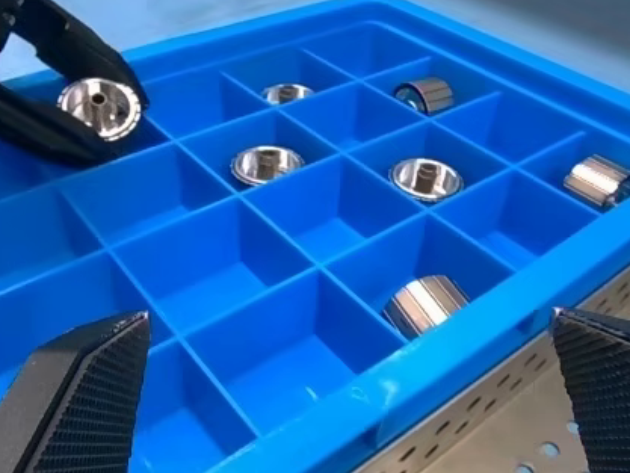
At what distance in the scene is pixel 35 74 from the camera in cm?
27.5

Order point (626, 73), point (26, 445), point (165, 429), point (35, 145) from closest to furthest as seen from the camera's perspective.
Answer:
point (26, 445) → point (165, 429) → point (35, 145) → point (626, 73)

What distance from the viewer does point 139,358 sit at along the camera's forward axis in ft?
0.312

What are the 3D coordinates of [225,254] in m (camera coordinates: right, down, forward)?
(-0.038, 0.008, 0.254)

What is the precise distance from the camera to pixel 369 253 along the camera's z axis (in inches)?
8.95

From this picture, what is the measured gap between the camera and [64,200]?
0.240 metres

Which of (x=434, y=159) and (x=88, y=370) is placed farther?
(x=434, y=159)

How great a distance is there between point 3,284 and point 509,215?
222mm

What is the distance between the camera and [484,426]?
21.4cm

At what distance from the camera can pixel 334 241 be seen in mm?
275

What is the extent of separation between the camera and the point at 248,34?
1.110 ft

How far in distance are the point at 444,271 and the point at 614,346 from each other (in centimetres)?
15.0

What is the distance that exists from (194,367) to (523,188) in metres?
0.164

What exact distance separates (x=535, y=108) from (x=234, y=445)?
224 mm

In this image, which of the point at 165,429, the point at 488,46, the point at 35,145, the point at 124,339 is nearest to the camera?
the point at 124,339

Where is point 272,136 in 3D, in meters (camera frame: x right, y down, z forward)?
(-0.022, -0.050, 0.302)

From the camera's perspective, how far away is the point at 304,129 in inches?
11.30

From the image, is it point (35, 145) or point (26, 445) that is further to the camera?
point (35, 145)

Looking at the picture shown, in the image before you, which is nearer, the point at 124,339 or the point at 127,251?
the point at 124,339

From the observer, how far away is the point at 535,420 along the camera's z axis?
0.715ft

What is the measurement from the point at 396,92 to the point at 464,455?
20.2 centimetres

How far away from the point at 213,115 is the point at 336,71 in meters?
0.073

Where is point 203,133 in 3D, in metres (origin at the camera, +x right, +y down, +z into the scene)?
(-0.053, -0.048, 0.281)
